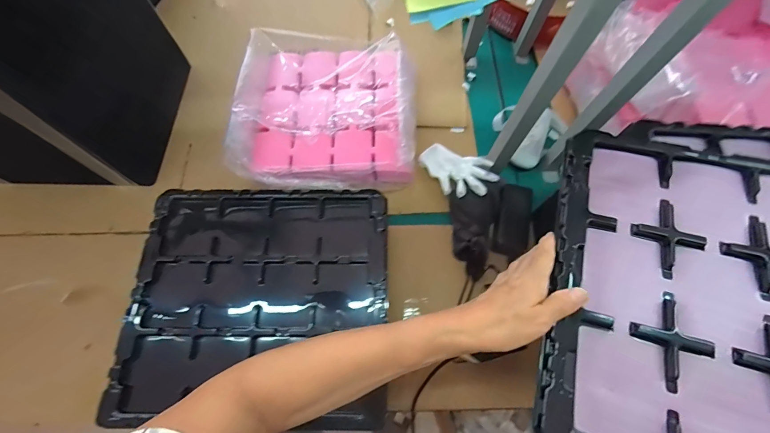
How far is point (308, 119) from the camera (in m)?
0.602
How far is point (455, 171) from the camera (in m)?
0.641
